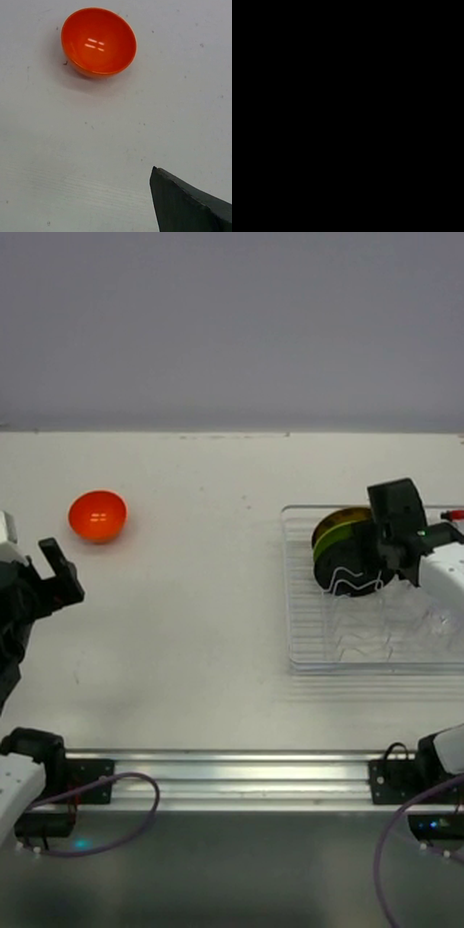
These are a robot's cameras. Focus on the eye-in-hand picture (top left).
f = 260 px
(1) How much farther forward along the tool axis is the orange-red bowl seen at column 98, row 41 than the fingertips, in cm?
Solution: Around 31.4 centimeters.
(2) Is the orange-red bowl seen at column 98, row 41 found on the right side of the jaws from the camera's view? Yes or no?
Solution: Yes.
